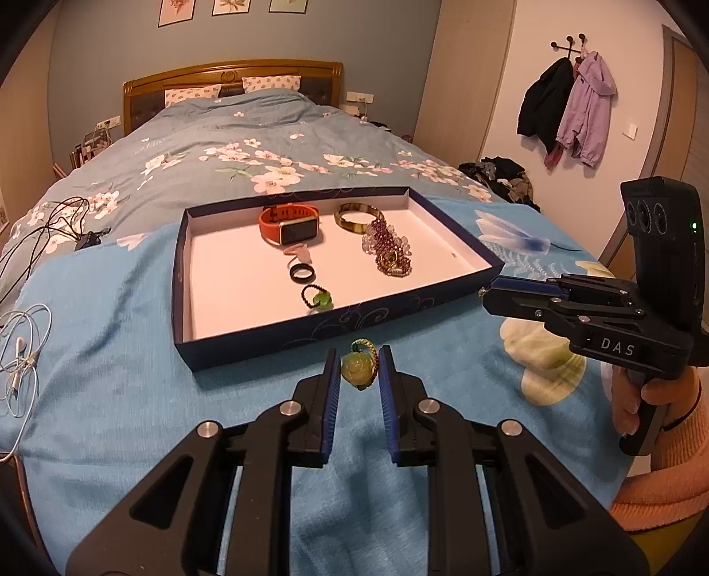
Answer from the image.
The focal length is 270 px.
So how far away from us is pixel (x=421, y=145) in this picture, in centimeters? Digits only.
238.9
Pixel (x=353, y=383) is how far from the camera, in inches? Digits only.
4.7
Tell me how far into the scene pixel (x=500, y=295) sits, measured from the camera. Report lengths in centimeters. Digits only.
15.9
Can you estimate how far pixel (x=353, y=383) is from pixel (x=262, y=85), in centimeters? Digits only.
209.1
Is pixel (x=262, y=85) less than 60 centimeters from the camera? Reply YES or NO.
NO
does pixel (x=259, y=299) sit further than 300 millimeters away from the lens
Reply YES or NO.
NO
